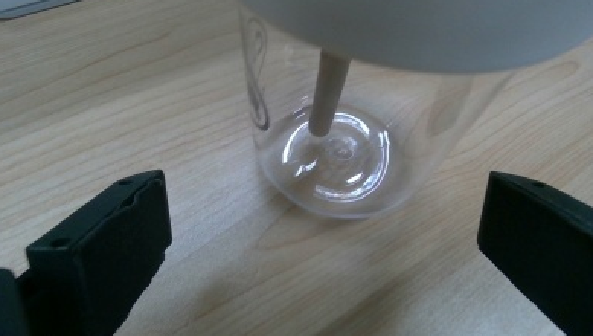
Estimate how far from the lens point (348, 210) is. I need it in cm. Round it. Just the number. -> 13
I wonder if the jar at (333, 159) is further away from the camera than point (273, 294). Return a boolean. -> True
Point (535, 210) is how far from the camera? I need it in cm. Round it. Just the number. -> 7
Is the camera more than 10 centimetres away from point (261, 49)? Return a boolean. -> True
